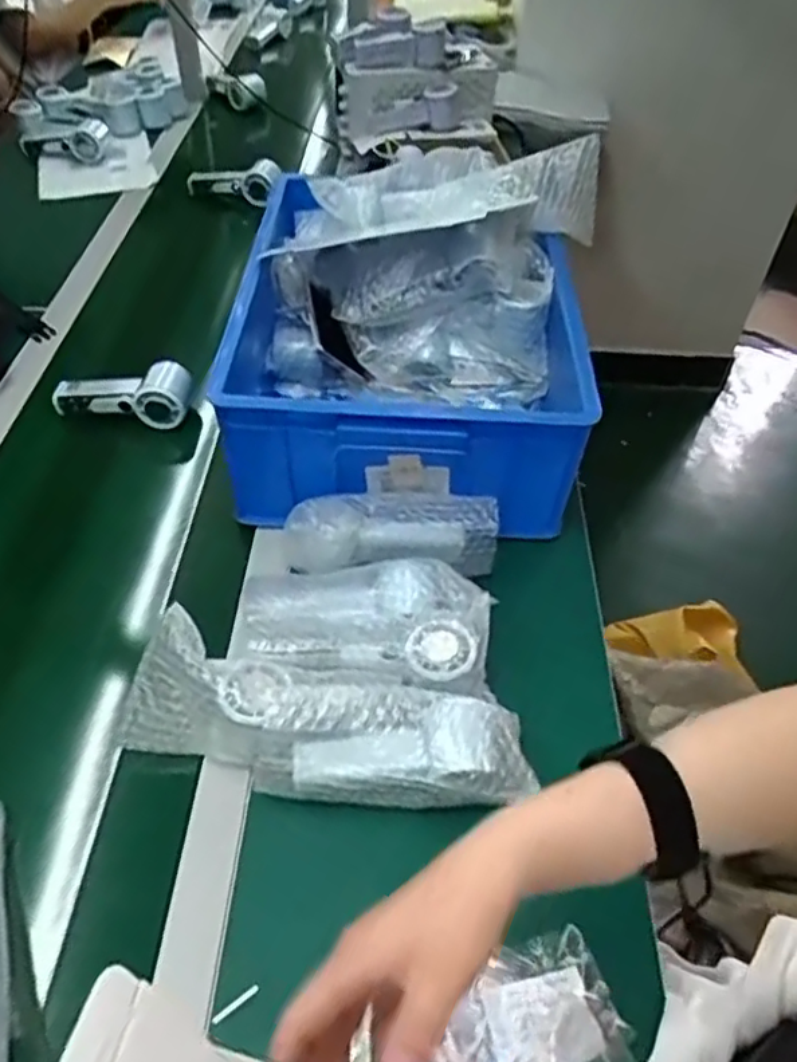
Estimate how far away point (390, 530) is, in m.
0.675
